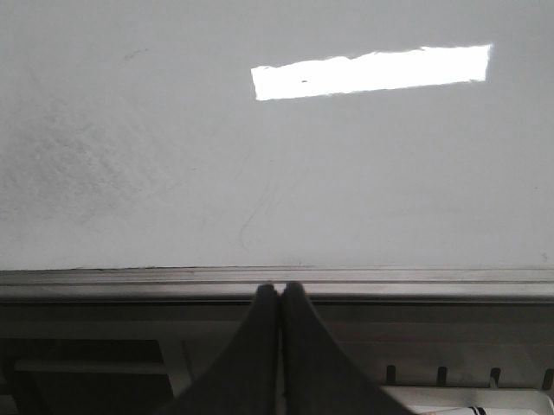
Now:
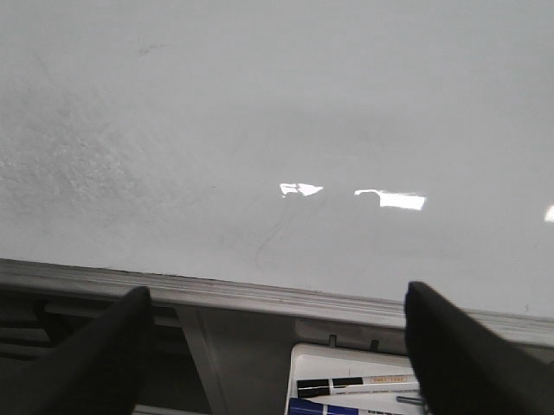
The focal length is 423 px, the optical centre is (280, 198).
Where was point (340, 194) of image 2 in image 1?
[323, 159]
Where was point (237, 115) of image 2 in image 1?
[216, 97]
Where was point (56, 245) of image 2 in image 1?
[29, 250]
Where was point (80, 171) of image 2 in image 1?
[61, 170]
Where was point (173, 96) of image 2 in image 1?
[155, 89]
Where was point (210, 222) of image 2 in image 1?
[191, 205]
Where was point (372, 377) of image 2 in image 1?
out of view
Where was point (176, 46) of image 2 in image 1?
[158, 45]
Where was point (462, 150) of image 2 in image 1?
[438, 100]
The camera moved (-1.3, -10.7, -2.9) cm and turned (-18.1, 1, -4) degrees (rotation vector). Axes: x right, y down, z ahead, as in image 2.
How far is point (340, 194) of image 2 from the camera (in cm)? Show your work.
Same point in image 1: (323, 159)
Lens distortion: small
Corrected for the turn = (323, 159) rotated by (18.1, -1, 4) degrees = (327, 19)
Parallax in y = 19 - 194 = -175 px
Pixels from centre = 19 - 198 = -179 px
Depth = (focal length * move down - pixels from centre * move ahead) / parallax = (423 * (-10.7) - (-179) * (-2.9)) / (-175) = (-4526.1 - 519.1) / (-175) = -5045.2 / (-175) = 28.8 cm
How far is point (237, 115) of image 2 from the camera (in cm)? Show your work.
Same point in image 1: (216, 97)
Lens distortion: small
Corrected for the turn = (216, 97) rotated by (18.1, -1, 4) degrees = (212, -67)
Parallax in y = -67 - 115 = -182 px
Pixels from centre = -67 - 198 = -265 px
Depth = (focal length * move down - pixels from centre * move ahead) / parallax = (423 * (-10.7) - (-265) * (-2.9)) / (-182) = (-4526.1 - 768.5) / (-182) = -5294.6 / (-182) = 29.1 cm
